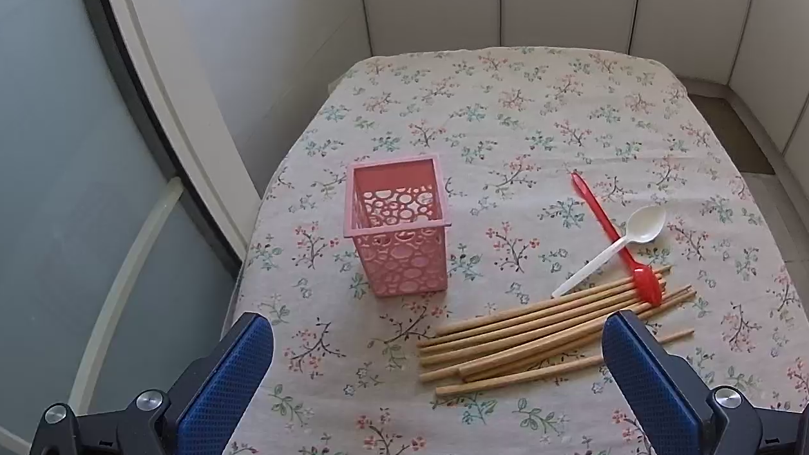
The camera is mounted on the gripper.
Not the length, the width: how wide is the pink perforated holder @ 391,253? I need it in inches. Use a full sentence.
=> The physical width of the pink perforated holder @ 391,253 comes out to 3.0 in.
What's the physical length of the pink perforated holder @ 391,253? I need it in inches. Use a full sentence.
=> Based on the photo, the length of the pink perforated holder @ 391,253 is estimated at 4.7 in.
